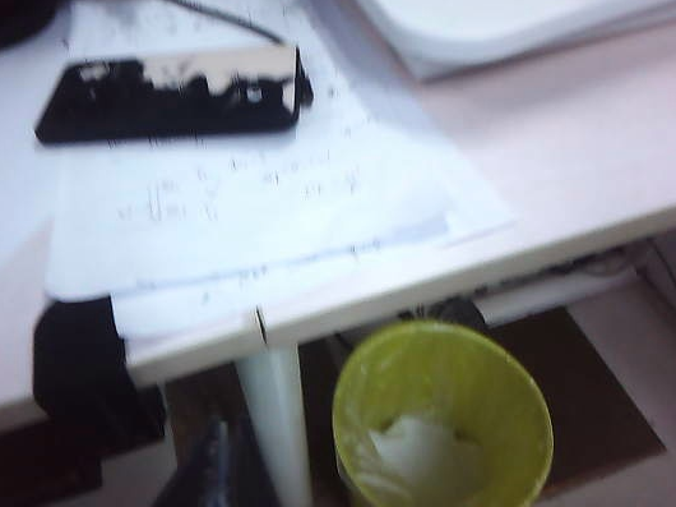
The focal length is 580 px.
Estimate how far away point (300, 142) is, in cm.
35.7
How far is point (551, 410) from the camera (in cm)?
96.1
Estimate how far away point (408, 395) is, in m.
0.841
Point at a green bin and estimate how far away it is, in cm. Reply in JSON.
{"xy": [441, 418], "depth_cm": 84.2}
